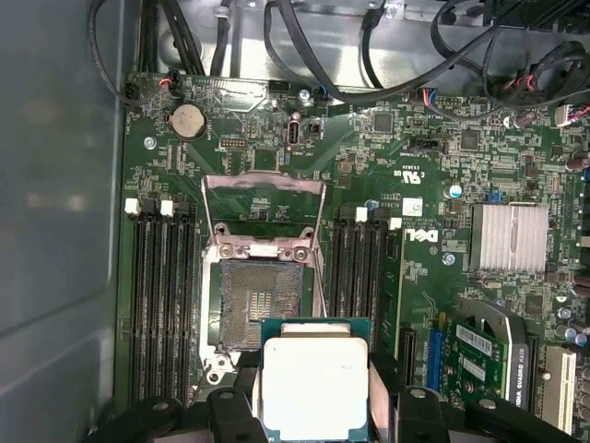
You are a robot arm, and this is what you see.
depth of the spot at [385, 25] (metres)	0.248
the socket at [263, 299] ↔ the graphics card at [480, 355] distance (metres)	0.126
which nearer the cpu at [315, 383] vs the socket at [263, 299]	cpu
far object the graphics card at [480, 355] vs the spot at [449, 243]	spot at [449, 243]
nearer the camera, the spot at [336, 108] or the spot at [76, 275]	spot at [76, 275]
